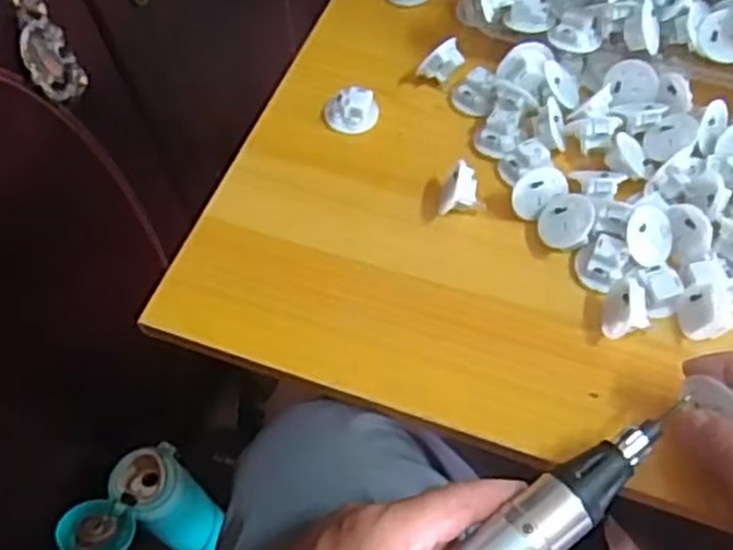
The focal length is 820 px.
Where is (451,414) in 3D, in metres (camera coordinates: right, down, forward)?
(0.043, 0.071, 0.414)

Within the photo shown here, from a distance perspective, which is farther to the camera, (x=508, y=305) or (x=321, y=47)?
(x=321, y=47)

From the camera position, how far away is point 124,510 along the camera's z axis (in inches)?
27.58

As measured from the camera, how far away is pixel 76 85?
21.93 inches

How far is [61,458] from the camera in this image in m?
0.666

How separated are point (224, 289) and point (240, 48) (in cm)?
35.4

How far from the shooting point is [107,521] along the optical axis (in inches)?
26.90

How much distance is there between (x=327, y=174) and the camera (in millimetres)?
502

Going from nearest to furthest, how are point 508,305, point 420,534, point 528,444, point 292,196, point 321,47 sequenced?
point 420,534, point 528,444, point 508,305, point 292,196, point 321,47

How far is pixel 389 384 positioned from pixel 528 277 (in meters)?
0.101

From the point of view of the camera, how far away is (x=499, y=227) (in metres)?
0.469

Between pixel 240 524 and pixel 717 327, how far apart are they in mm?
261

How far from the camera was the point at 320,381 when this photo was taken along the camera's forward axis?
0.428m

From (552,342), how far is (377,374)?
0.095 m

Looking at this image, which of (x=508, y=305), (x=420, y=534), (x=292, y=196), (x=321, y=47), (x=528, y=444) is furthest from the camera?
(x=321, y=47)

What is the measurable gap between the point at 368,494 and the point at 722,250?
0.755 feet

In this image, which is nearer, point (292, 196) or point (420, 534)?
point (420, 534)

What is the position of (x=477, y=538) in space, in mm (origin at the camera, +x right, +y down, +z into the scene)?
(48, 114, 349)

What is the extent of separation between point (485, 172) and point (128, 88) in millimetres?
289

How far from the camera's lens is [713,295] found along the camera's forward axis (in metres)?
0.413

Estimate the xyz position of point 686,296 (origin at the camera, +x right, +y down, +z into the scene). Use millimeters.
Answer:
(171, 11, 428)

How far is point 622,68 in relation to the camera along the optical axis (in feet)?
1.619

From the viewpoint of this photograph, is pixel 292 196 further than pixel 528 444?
Yes
